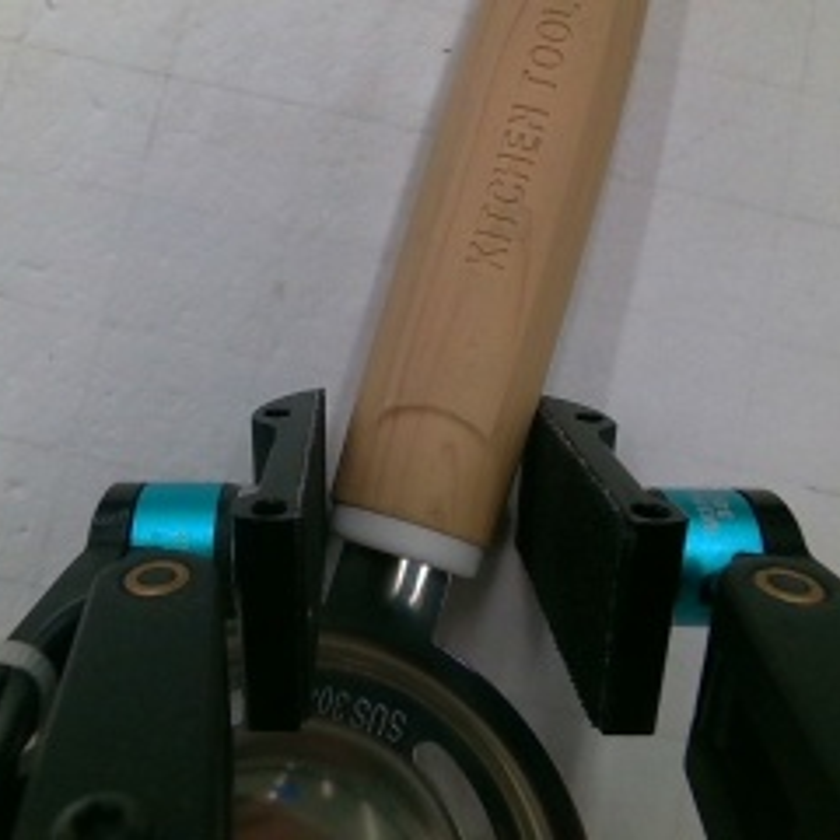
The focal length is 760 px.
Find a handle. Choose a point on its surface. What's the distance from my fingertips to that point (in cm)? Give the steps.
Where the fingertips would meet: pixel (419, 470), depth ~ 11.4 cm
Handle: pixel (488, 229), depth ~ 8.8 cm
Forward = object depth - fingertip depth = 8.8 - 11.4 = -2.6 cm
Right of the fingertips ~ 0.6 cm
Down from the fingertips ~ -3.0 cm
Total distance = sqrt(forward**2 + right**2 + down**2) = sqrt((-2.6)**2 + 0.6**2 + (-3.0)**2) = 4.0 cm
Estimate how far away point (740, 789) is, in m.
0.063
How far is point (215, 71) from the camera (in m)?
0.117
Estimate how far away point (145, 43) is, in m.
0.117
